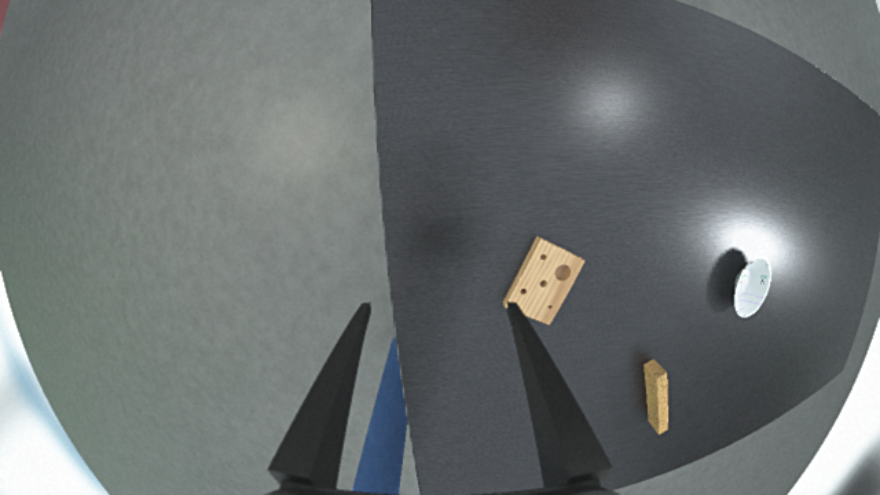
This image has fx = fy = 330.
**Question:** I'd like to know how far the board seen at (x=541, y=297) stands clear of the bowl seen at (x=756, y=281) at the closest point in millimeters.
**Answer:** 232 mm.

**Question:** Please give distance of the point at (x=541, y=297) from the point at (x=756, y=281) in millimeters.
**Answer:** 340 mm.

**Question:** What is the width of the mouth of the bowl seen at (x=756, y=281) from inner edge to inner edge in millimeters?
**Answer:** 79 mm.

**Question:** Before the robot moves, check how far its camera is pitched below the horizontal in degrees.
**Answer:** 77°.

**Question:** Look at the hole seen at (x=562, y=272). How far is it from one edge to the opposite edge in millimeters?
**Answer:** 16 mm.

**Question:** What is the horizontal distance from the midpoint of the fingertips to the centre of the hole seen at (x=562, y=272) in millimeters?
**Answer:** 119 mm.

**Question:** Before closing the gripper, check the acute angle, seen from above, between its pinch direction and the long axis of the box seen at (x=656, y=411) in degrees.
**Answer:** 67°.

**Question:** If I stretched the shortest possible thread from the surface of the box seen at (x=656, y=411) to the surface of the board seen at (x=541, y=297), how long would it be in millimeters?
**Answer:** 160 mm.

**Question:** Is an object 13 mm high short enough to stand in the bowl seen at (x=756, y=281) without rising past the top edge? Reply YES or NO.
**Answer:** YES.

